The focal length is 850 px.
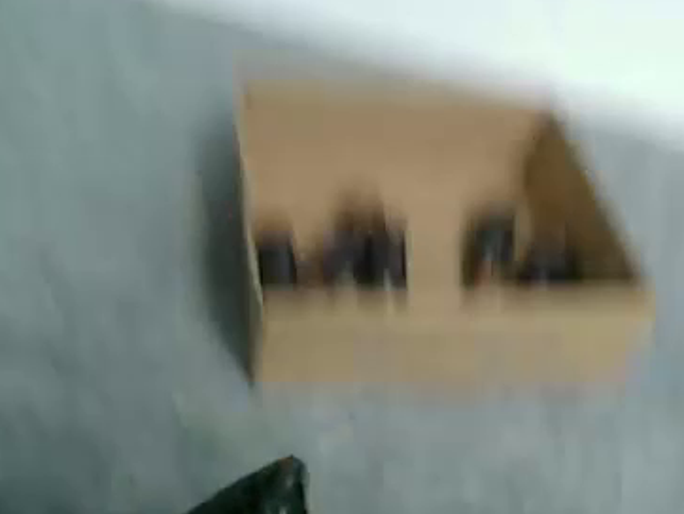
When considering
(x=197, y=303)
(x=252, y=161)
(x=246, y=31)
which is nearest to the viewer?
(x=197, y=303)

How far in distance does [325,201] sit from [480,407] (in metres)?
0.12

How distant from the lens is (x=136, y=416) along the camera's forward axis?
29.0cm

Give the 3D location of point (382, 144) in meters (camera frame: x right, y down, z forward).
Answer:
(0.020, -0.054, 0.412)

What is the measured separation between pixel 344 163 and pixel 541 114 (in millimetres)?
102

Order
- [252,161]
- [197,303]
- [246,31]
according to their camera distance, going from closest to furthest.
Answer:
[197,303] < [252,161] < [246,31]

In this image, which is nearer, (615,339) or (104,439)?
(104,439)

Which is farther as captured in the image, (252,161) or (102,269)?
(252,161)

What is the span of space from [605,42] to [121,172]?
28.6 centimetres

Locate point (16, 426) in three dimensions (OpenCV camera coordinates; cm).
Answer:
(-10.7, 5.6, 28.1)

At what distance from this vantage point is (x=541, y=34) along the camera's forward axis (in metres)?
0.50

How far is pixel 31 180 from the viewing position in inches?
14.32

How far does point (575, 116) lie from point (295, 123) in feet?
0.51

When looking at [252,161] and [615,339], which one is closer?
[615,339]

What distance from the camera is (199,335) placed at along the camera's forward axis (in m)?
0.32

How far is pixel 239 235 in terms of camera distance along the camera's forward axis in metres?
0.36

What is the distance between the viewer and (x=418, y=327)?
1.025 ft

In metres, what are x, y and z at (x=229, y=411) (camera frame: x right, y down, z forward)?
(-0.039, 0.054, 0.296)

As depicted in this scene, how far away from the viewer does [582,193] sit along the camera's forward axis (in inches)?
14.70

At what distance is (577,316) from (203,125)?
195mm

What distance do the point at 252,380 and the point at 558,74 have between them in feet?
0.97

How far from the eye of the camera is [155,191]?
1.214 feet

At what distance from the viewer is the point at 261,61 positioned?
0.45 m
